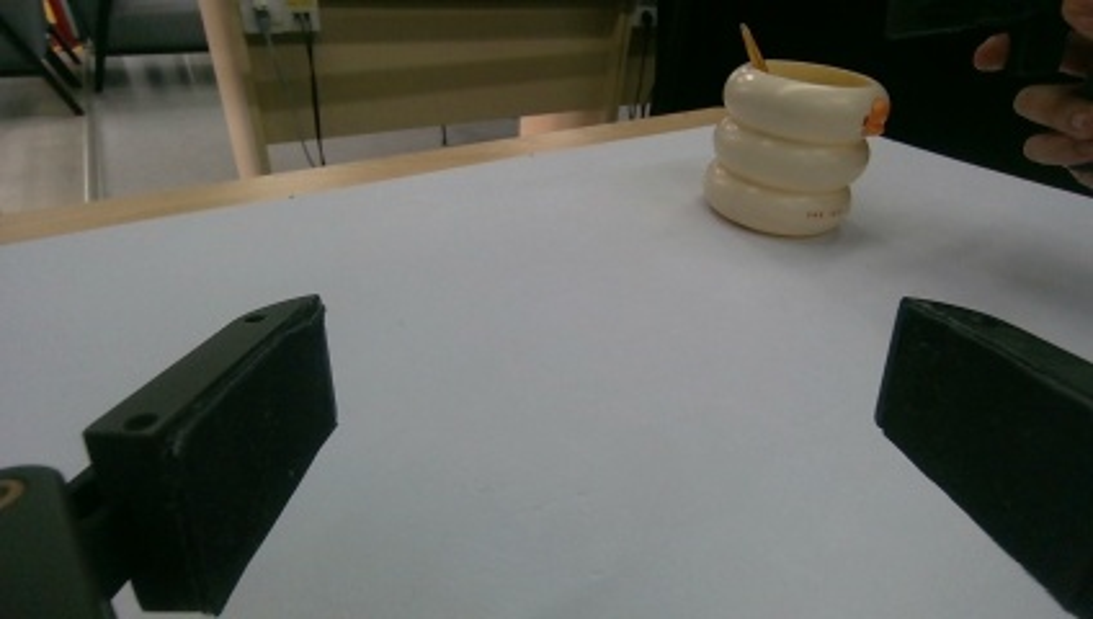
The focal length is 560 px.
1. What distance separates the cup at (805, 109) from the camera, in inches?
13.3 in or so.
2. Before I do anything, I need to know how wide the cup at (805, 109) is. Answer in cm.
9.9 cm or so.
